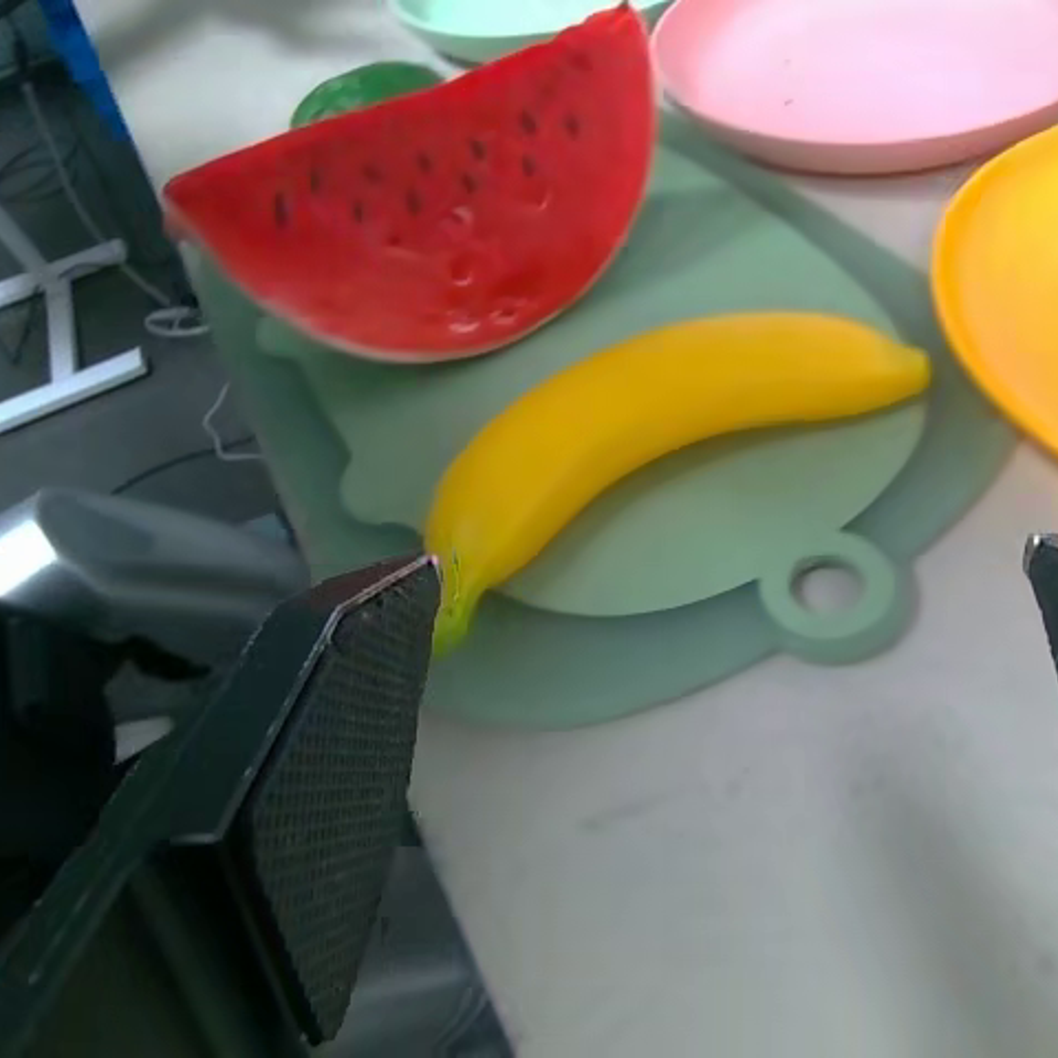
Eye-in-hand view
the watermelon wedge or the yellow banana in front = yellow banana
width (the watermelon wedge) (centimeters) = 7.8
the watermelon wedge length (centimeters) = 14.0
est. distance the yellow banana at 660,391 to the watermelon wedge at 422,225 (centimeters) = 10.0
